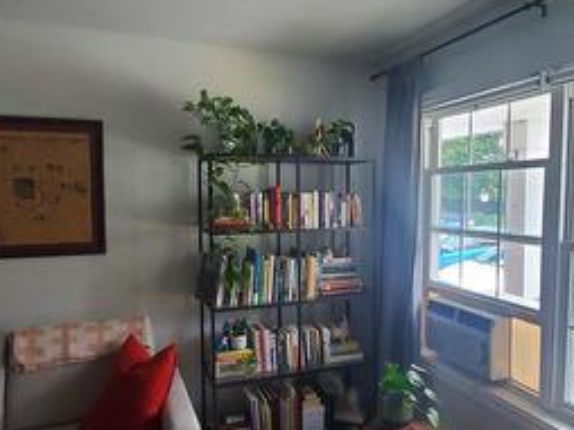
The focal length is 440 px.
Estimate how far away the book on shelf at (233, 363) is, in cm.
233.2
